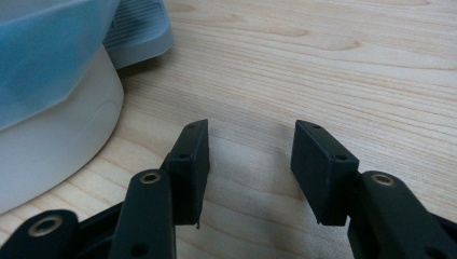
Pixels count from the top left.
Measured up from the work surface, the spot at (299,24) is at 0.0 cm.
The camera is 10.6 cm above the work surface.
